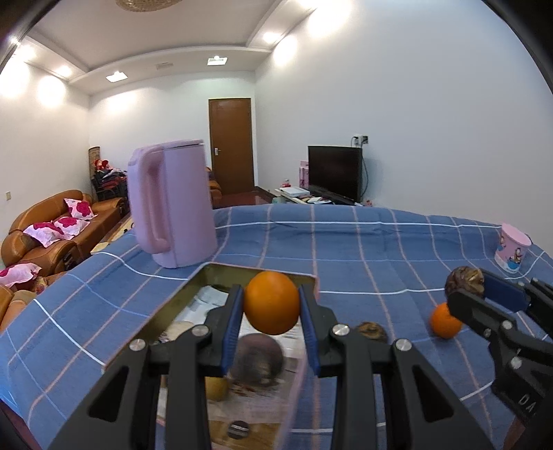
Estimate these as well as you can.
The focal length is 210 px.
Comparing the blue checked cloth seen at (346, 249) with the yellowish fruit seen at (216, 388), the nearer to the camera is the yellowish fruit.
From the lens, the open pink tin seen at (225, 270) is about 10.5 in away.
Of the two, the spot at (94, 298) and the dark round fruit seen at (258, 360), the farther is the spot at (94, 298).
The distance from the blue checked cloth seen at (346, 249) to the dark round fruit seen at (258, 360) is 11.1 in.
The difference in camera distance, the spot at (348, 122) minus the spot at (209, 203), is 48.8 in.
In camera coordinates, the spot at (176, 73) has a depth of 115.6 in.
